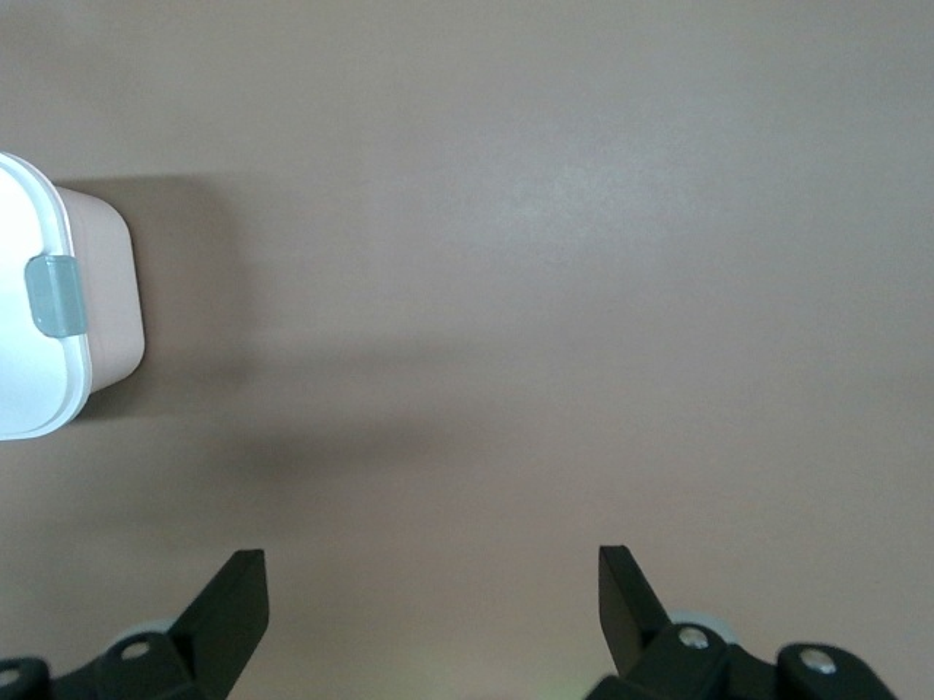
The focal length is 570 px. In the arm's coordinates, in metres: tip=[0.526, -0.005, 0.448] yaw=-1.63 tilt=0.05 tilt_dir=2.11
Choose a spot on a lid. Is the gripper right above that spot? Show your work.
Lid: at (44, 341)
Spot straight below the gripper: (472, 348)
Error right in the picture ~ -0.342 m
Error up in the picture ~ 0.032 m
Picture right, in the arm's axes = (cos(yaw), sin(yaw)) = (cos(-1.63), sin(-1.63)) = (-0.059, -0.998)
Picture up, in the arm's axes = (-sin(yaw), cos(yaw)) = (0.998, -0.059)
Move = error right * picture right + error up * picture up = -0.342 * (-0.059, -0.998) + 0.032 * (0.998, -0.059) = (0.052, 0.339) m
Goal = tip + move = (0.526, -0.005) + (0.052, 0.339) = (0.578, 0.334) m
Distance to move = sqrt(0.052**2 + 0.339**2) = 0.343 m
Lined up (within 0.02 m)? 0.343 >= 0.02, so no
